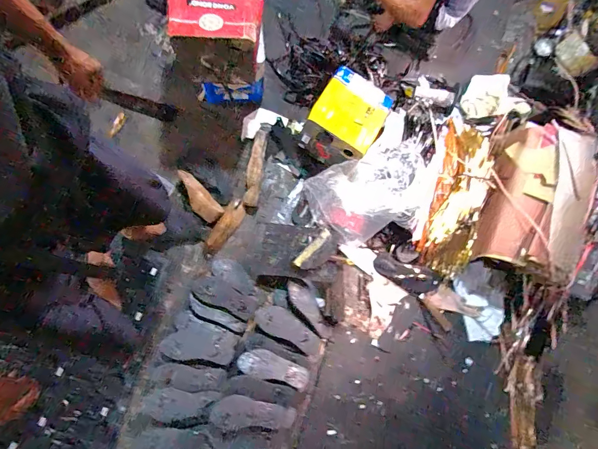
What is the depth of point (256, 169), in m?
1.335
